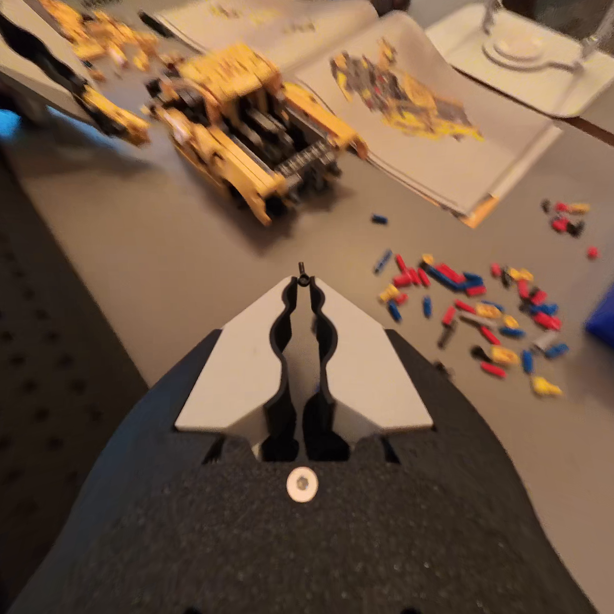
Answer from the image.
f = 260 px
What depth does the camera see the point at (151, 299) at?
20.9 cm

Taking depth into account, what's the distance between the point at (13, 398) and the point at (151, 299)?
9.8 cm

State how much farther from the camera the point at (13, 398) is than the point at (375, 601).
12.4 cm

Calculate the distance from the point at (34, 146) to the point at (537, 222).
51.6 cm

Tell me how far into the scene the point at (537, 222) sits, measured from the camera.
24.0 cm

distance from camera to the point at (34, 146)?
27.6 cm

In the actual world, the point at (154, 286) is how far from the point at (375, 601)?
23.1 cm

